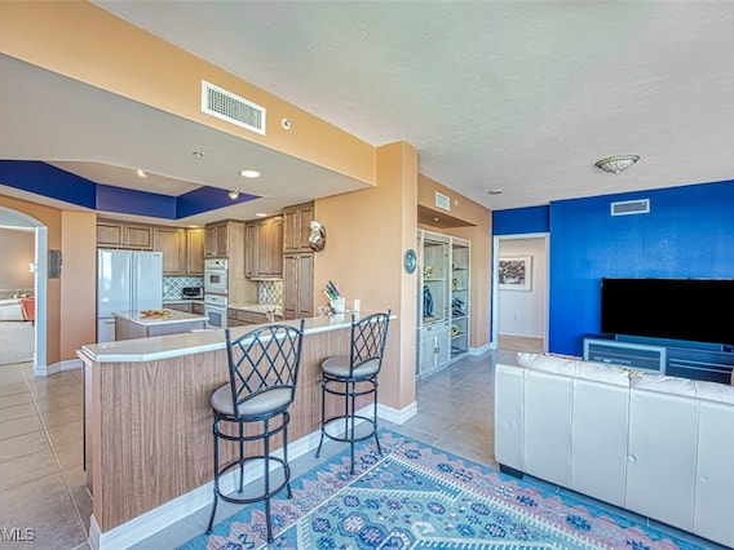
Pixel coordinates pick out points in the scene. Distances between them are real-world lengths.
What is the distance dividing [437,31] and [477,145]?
166 centimetres

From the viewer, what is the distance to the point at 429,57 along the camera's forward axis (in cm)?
194

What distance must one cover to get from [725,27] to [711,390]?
186 centimetres

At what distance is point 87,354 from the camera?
176cm

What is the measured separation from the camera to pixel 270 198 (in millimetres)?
3980

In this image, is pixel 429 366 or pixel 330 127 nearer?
pixel 330 127

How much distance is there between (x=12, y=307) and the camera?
8.42 metres

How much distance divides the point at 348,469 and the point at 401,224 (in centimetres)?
211

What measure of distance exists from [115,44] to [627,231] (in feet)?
20.1

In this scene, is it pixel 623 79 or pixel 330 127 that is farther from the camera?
pixel 330 127

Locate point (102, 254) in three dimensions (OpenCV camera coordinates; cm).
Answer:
(-411, -31, 505)

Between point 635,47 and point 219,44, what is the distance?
2284 mm

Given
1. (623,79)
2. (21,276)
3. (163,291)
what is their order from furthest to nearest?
(21,276) → (163,291) → (623,79)

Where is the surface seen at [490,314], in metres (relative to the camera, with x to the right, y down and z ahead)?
(2.37, 0.76, 6.47)

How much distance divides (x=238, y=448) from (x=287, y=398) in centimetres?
71

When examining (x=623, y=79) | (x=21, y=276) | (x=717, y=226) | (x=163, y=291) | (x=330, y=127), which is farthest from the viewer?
(x=21, y=276)

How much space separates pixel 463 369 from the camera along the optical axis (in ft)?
16.9

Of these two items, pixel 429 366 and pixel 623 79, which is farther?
pixel 429 366

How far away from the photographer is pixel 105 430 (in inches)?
65.9

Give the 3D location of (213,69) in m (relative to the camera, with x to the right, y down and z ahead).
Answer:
(-0.93, -1.25, 1.98)

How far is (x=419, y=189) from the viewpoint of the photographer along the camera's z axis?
418 cm

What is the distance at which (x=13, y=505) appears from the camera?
6.46ft

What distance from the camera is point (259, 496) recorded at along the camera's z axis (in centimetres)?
212
